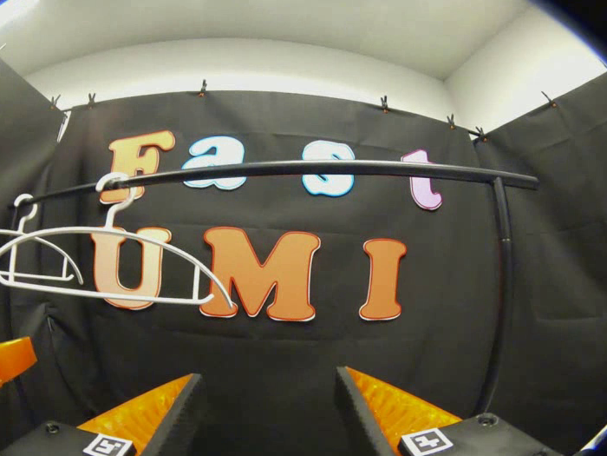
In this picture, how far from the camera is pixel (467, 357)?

917 mm

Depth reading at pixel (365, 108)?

1146 mm

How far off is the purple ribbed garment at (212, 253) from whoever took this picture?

I can't answer that: there isn't a purple ribbed garment in the photo.

